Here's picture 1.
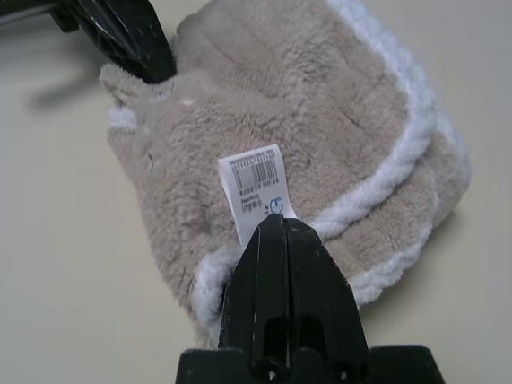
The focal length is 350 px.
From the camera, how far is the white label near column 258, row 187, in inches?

5.3 inches.

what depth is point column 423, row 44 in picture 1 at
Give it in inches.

11.3 inches.

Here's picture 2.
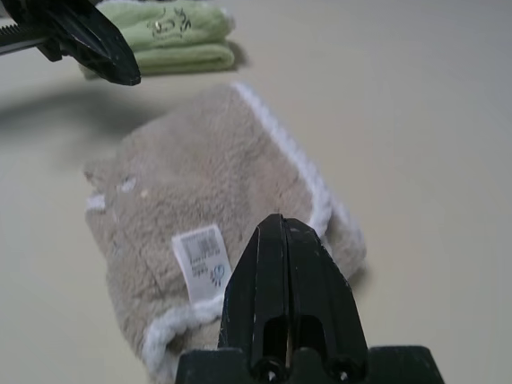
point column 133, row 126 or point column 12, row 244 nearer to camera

Point column 12, row 244.

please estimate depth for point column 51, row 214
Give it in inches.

9.1 inches.

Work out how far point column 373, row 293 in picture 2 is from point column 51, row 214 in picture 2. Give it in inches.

8.3 inches.

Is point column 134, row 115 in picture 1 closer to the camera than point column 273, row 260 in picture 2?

No.

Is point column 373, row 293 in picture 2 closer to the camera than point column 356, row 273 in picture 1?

No.

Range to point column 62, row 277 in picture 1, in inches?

5.5 inches.

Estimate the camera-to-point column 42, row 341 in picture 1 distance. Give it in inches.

4.9 inches.

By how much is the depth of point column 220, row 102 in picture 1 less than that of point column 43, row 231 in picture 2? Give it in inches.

2.7 inches.

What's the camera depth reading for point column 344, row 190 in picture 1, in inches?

5.3 inches.

